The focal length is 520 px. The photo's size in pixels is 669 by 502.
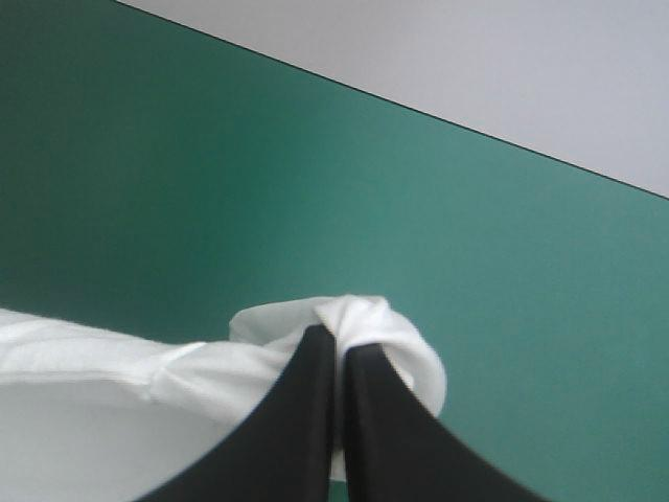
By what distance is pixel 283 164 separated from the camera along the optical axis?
395 millimetres

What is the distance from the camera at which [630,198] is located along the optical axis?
0.402 m

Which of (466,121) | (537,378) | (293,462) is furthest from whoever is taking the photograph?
(466,121)

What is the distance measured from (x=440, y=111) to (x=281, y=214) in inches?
6.27

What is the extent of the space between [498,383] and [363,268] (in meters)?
0.116

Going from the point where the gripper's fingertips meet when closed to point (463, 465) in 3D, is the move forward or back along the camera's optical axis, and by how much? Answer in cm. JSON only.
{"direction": "back", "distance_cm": 5.5}

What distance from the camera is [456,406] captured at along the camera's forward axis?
331 mm

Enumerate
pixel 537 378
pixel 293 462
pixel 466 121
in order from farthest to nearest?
1. pixel 466 121
2. pixel 537 378
3. pixel 293 462

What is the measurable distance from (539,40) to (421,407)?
1.405 feet

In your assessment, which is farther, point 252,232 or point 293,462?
point 252,232

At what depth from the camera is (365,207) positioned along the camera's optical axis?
38.5 centimetres

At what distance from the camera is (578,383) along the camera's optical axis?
1.116 ft

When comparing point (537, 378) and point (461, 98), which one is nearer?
point (537, 378)

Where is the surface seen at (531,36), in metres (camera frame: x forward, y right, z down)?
(0.437, 0.166, -0.160)

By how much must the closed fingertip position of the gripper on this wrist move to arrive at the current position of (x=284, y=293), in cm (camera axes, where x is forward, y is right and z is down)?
(23.1, -3.5, 1.3)

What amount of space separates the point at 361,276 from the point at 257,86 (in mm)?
181

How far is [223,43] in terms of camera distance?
1.433 ft

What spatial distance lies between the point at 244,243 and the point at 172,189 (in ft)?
0.223

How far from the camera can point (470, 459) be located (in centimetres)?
6.9

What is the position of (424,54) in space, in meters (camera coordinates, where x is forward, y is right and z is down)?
(0.434, 0.076, -0.144)

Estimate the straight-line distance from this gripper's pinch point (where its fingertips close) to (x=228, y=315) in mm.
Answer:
235

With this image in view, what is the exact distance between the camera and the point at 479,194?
39.6 centimetres

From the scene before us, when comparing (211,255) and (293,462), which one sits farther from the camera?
(211,255)

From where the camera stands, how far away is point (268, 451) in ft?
0.230

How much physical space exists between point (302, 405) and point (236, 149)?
0.334 metres

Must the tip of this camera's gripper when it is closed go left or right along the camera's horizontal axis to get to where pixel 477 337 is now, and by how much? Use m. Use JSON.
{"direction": "right", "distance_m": 0.096}

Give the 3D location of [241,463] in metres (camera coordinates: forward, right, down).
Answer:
(0.067, -0.012, 0.030)
